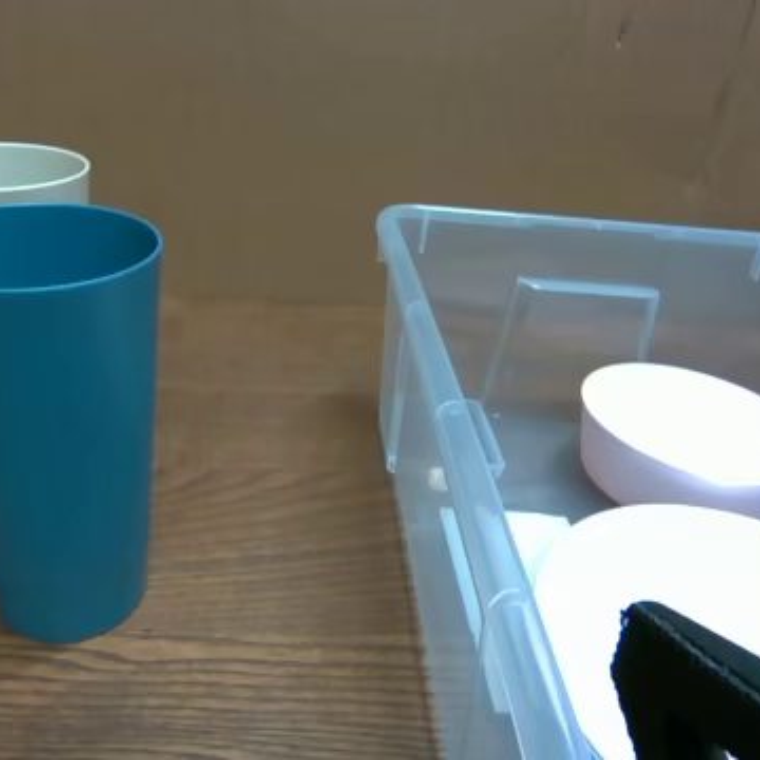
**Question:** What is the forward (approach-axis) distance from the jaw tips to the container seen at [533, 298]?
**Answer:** 335 mm

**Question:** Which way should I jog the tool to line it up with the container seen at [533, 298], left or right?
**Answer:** Right

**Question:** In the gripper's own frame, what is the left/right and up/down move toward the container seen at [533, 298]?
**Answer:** Right by 154 mm, down by 69 mm

